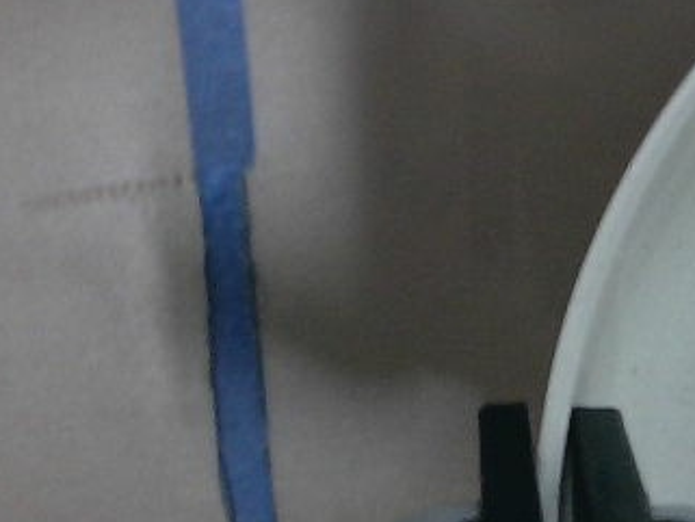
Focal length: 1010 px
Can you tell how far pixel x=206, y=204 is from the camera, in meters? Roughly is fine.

0.17m

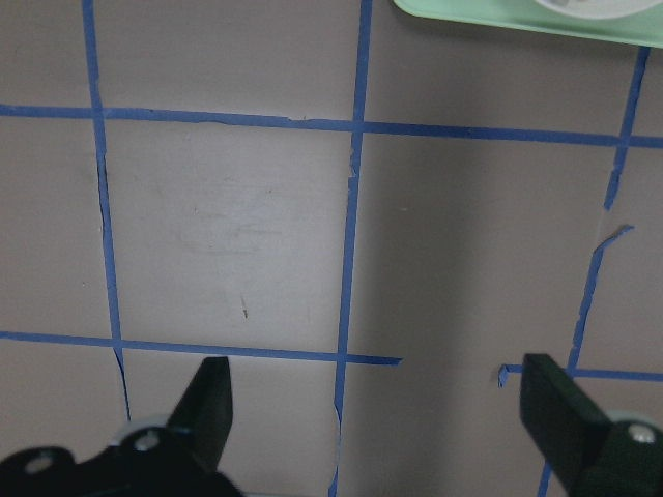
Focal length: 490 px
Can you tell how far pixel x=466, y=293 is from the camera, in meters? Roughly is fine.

0.48m

